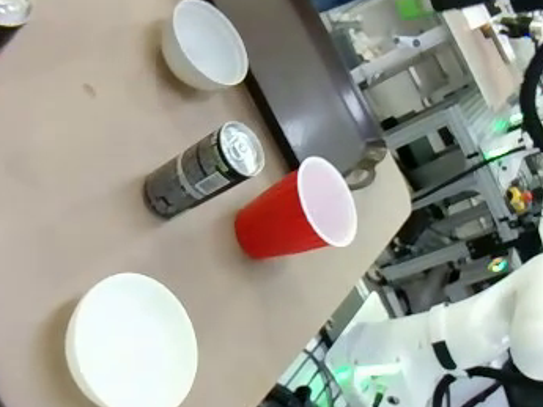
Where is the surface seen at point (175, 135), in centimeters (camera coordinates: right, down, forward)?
(-10.2, -7.2, 60.0)

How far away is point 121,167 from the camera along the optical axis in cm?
52.8

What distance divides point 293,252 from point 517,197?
1.80 m

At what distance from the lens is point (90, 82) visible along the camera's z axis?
0.53 meters

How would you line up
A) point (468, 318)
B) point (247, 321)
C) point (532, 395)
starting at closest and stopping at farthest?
point (247, 321), point (468, 318), point (532, 395)

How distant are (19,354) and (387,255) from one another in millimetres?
2355

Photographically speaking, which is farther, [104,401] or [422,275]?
[422,275]

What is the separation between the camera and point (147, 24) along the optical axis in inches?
24.72

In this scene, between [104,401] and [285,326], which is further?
[285,326]

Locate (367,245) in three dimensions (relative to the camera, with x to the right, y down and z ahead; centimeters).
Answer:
(14.2, 6.2, 83.4)

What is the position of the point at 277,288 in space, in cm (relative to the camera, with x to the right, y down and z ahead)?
(0.7, 9.7, 64.4)

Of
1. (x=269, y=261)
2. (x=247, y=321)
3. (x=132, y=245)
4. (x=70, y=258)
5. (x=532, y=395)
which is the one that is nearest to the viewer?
(x=70, y=258)

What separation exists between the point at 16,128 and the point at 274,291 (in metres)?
0.33

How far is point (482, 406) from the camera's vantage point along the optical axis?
2.24 metres

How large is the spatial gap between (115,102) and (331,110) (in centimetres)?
42.8

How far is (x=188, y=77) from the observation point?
2.011 ft

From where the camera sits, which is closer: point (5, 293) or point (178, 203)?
point (5, 293)

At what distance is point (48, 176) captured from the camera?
1.511 feet

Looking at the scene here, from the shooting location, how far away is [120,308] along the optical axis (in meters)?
0.42

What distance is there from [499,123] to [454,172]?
0.919 ft

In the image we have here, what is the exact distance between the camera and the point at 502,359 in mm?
805

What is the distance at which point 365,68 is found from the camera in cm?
200.6

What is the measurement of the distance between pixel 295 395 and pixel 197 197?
0.39 metres
